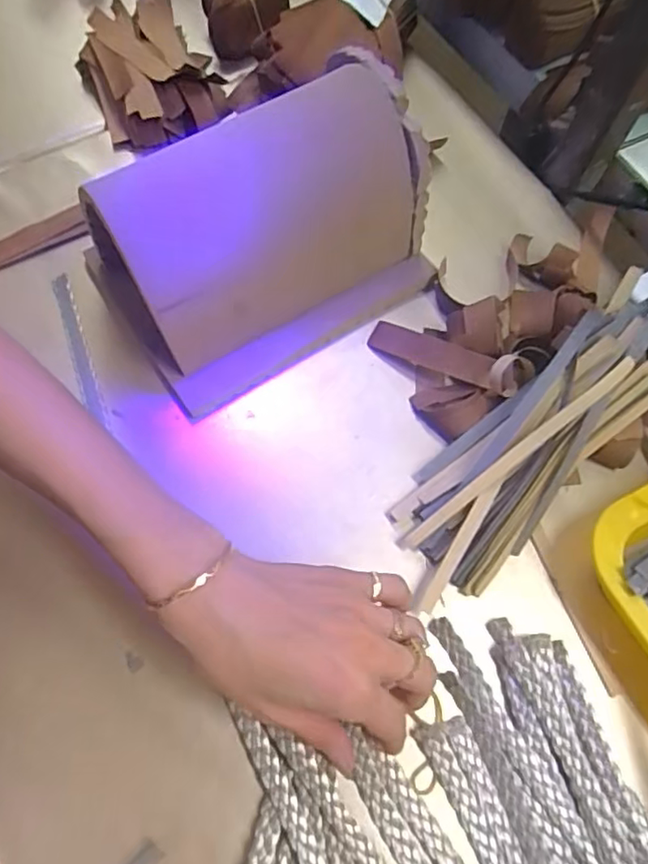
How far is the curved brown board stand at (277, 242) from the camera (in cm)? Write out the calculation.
Edge pixels: (104, 298), (428, 149)
Physical size ~ 23.2 cm
Apparent size = sqrt((428 - 104)**2 + (298 - 149)**2) = 357 px
Focal length ~ 600 px
Distance from the camera = focal length * physical size / apparent size = 600 * 23.2 / 357 = 39.0 cm
